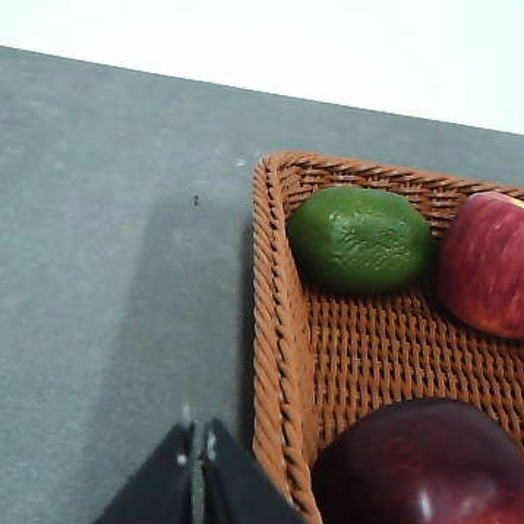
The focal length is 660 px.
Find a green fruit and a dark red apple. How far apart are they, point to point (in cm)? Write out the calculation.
Green fruit: pixel (359, 239), depth ~ 34.1 cm
Dark red apple: pixel (428, 493), depth ~ 19.1 cm
Offset across the image ~ 8.4 cm
Depth offset = 34.1 - 19.1 = 15.0 cm
Straight-line distance = sqrt(offset across the image**2 + depth offset**2) = sqrt(8.4**2 + 15.0**2) = 17.2 cm
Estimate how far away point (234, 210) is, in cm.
46.8
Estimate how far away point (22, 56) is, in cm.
70.6
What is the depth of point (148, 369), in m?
0.314
